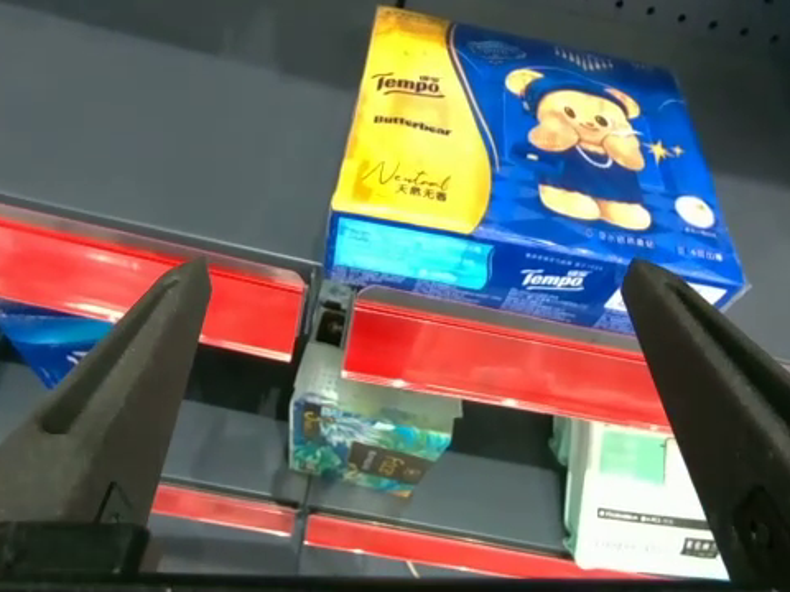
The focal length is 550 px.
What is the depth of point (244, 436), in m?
0.603
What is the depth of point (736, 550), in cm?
8.5
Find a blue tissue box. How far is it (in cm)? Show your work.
Pixel: (522, 165)
Opposite edges: (347, 141), (726, 225)
Apparent span = sqrt((726 - 347)^2 + (225 - 141)^2) = 388 px
True span: about 15.5 cm
Depth = focal length * true span / apparent span = 550 * 15.5 / 388 = 22.0 cm
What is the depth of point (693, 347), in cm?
9.8
